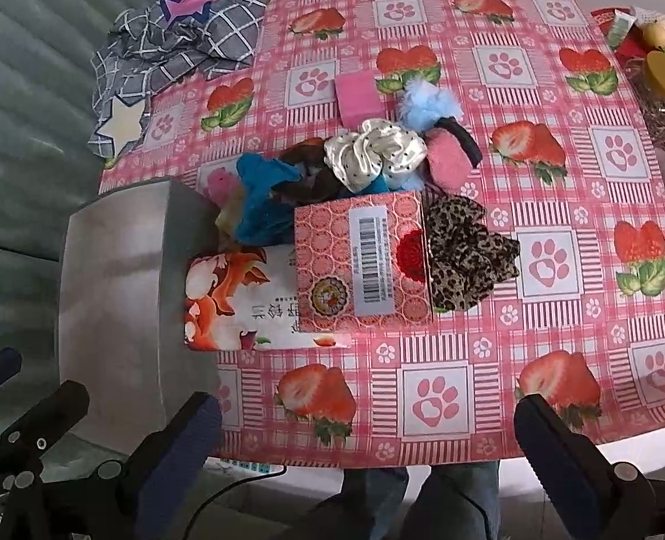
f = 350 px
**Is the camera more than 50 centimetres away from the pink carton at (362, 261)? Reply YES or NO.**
NO

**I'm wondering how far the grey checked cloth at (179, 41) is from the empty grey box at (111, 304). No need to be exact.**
40 centimetres

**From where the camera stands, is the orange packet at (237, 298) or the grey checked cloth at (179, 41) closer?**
the orange packet

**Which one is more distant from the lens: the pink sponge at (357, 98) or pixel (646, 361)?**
the pink sponge at (357, 98)

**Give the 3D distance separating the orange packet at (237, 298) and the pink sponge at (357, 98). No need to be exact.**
25 centimetres

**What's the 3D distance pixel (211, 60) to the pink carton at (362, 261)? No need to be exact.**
47 centimetres

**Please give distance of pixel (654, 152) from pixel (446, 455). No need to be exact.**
42 centimetres

